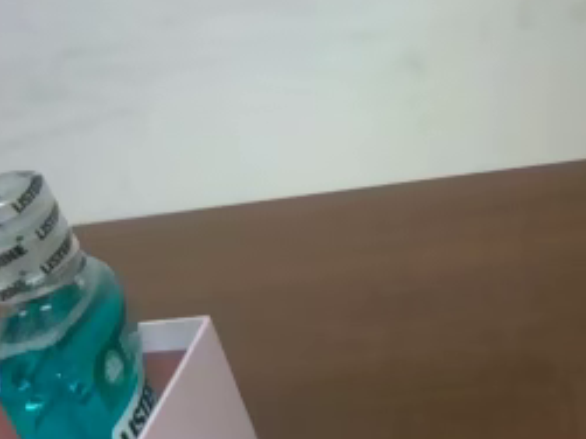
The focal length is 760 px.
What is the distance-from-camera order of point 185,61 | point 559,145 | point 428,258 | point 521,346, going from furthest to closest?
point 185,61 → point 559,145 → point 428,258 → point 521,346

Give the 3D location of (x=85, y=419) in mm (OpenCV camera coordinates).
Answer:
(-63, 63, 252)

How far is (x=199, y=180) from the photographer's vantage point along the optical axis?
68.2 centimetres

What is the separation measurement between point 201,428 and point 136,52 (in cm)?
40.3

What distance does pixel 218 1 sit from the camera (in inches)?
23.76

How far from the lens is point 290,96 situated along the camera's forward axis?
2.053 ft

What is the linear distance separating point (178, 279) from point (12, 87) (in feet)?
0.762

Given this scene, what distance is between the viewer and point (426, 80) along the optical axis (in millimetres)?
591

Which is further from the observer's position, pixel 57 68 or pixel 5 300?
pixel 57 68

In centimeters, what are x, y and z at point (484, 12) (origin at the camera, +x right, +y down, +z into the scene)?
(14.3, -15.5, 55.6)

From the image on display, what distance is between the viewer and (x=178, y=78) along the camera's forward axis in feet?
2.106

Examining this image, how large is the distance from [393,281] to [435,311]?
51 millimetres

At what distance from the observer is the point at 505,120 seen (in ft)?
1.932

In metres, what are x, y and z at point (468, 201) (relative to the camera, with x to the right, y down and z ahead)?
(0.135, -0.014, 0.569)

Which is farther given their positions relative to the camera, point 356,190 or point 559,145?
point 356,190

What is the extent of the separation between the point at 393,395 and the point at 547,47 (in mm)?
313

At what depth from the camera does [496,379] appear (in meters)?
0.372

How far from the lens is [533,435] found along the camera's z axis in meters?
0.331

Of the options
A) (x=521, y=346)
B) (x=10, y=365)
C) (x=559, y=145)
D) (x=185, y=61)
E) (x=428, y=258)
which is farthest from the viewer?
(x=185, y=61)

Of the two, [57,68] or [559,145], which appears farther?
[57,68]

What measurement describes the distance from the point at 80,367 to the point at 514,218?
0.357m

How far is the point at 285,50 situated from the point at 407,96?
0.100 meters

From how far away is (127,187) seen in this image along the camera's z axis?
0.701m
